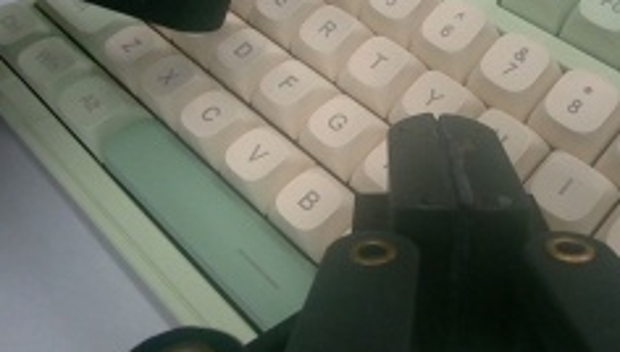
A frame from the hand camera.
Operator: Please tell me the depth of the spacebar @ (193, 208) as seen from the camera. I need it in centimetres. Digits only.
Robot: 14.0
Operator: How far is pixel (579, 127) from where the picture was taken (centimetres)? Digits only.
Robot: 11.8
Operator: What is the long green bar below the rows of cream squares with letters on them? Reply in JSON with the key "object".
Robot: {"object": "spacebar"}
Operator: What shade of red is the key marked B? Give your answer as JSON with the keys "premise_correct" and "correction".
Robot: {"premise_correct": false, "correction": "The key marked B is cream, not red."}
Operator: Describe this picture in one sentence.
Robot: A black gripper is held over a keyboard with cream and green keys, seen close up at an angle.
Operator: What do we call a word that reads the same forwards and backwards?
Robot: It is called a palindrome.
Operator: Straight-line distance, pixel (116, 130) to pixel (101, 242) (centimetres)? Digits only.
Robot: 3.6
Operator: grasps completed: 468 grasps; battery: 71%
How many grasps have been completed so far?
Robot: 468 grasps
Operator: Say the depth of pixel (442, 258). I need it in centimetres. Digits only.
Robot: 7.9
